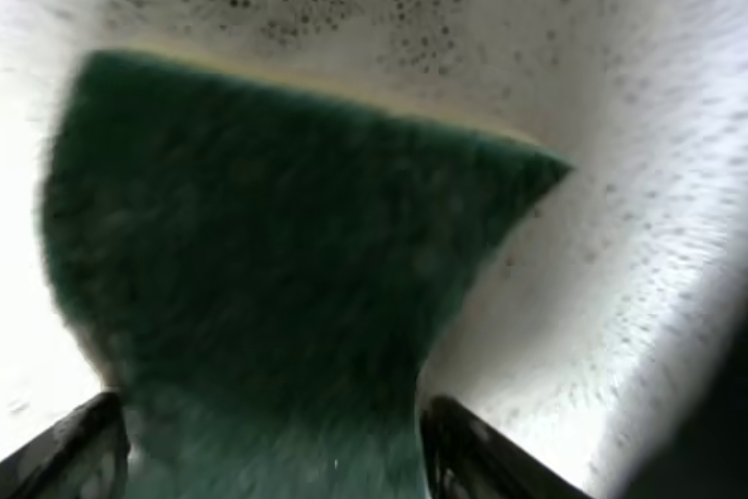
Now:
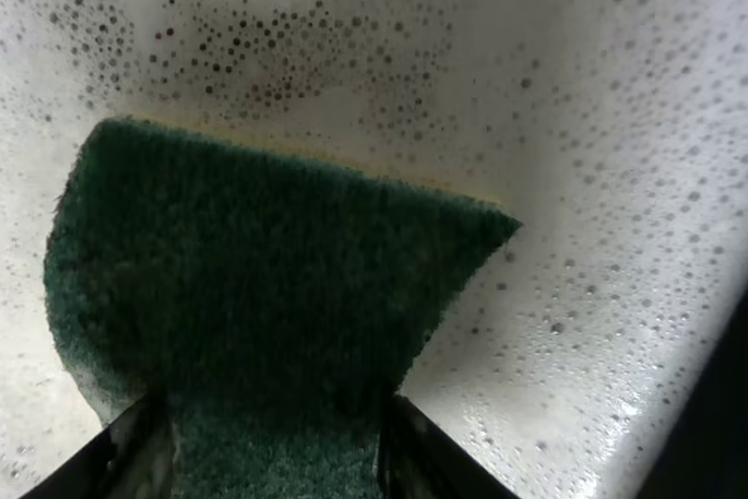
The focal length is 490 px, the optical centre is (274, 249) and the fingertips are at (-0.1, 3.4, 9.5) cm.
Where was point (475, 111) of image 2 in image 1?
[506, 37]
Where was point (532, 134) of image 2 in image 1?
[569, 54]
